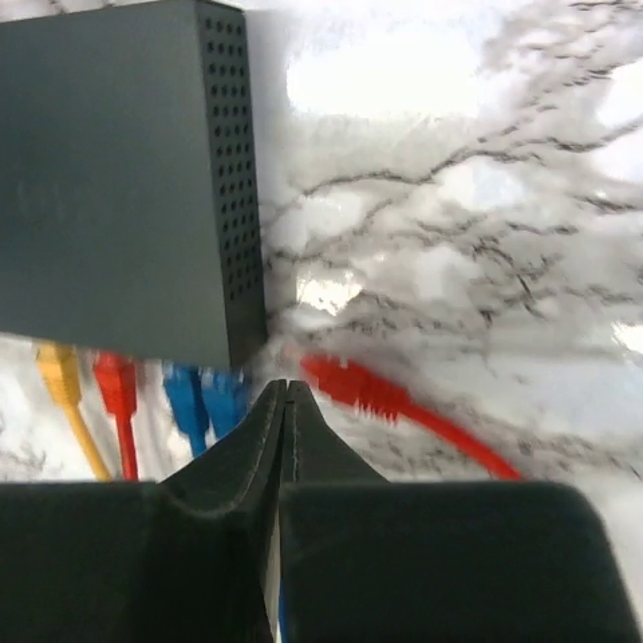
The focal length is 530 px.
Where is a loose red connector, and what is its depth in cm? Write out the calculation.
Location: (346, 385)
Edge pixels: (300, 359), (512, 465)
Size in pixels = √((512 − 300)² + (465 − 359)²) = 237 px
Physical size ≈ 7.4 cm
Depth = focal length × physical size ÷ size in pixels = 530 × 7.4 ÷ 237 = 16.5 cm
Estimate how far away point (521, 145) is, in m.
0.128
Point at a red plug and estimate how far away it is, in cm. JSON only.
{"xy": [115, 382], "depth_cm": 19.1}
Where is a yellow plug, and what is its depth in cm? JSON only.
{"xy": [58, 365], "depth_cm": 20.0}
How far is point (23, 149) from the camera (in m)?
0.156
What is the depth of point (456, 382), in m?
0.158
